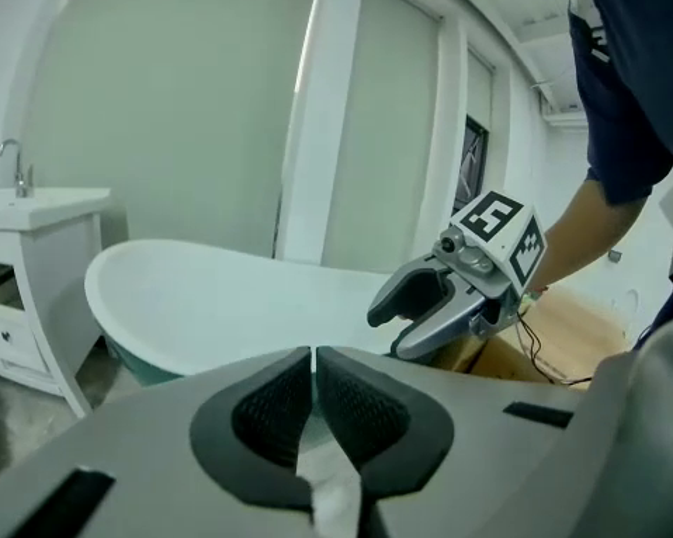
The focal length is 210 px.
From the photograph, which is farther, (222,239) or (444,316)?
(222,239)

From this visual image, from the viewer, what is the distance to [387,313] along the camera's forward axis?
246 mm

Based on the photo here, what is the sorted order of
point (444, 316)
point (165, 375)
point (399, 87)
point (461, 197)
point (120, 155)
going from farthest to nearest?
point (461, 197), point (399, 87), point (120, 155), point (165, 375), point (444, 316)

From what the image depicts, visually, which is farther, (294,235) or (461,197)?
(461,197)

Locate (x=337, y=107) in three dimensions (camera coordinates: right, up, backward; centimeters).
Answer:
(2.6, 76.4, -84.5)

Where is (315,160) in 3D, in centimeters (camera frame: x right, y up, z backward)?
(-8.9, 49.8, -89.5)

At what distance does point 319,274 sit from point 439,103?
4.774ft

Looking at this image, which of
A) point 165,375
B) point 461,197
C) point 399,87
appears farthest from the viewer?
point 461,197

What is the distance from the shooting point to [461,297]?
193 mm

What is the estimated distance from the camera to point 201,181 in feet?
2.720

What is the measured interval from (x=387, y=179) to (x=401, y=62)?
811 mm

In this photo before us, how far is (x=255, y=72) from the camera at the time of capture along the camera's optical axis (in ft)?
2.381

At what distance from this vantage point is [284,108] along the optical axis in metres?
0.864

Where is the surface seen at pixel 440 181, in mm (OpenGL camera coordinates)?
(715, 570, -1310)

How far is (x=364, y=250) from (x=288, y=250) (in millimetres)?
561

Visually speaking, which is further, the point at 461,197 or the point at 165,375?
the point at 461,197

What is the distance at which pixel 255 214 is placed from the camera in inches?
39.58

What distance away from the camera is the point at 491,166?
168.5 centimetres

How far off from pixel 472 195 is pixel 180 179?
93.33 inches

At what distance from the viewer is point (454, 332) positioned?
190 millimetres

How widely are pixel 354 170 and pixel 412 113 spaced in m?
0.606

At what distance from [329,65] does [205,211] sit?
94.5 centimetres

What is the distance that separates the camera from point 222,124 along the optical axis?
769 mm
